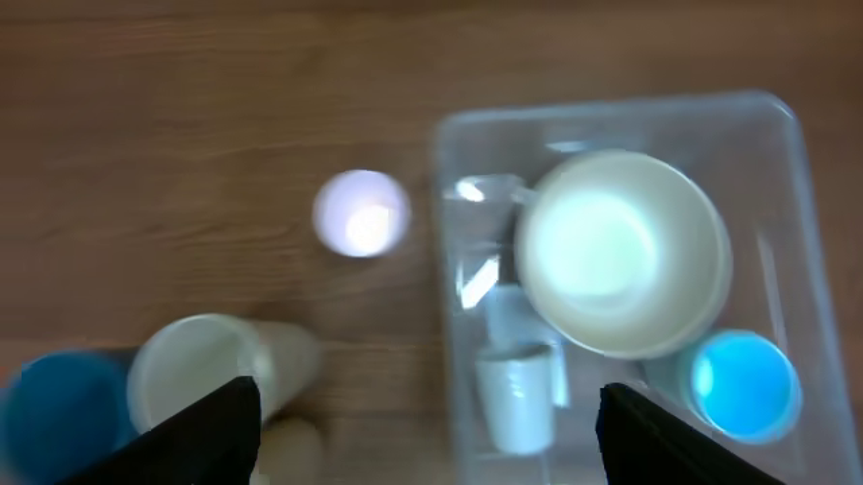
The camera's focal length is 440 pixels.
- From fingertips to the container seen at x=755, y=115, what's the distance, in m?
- 0.375 metres
